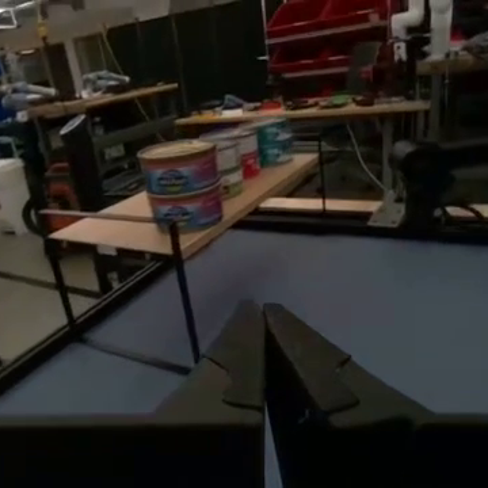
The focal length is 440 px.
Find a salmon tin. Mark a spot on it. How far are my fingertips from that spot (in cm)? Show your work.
Where the fingertips would meet: pixel (264, 324), depth: about 11.0 cm
Salmon tin: pixel (180, 167), depth: about 45.4 cm
Forward = object depth - fingertip depth = 45.4 - 11.0 = 34.4 cm
Right of the fingertips: about -5.4 cm
Down from the fingertips: about -10.2 cm
Distance = sqrt(forward^2 + right^2 + down^2) = sqrt(34.4^2 + (-5.4)^2 + (-10.2)^2) = 36.3 cm
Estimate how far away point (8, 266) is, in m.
3.150
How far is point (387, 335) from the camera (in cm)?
51.0
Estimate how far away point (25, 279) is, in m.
2.872
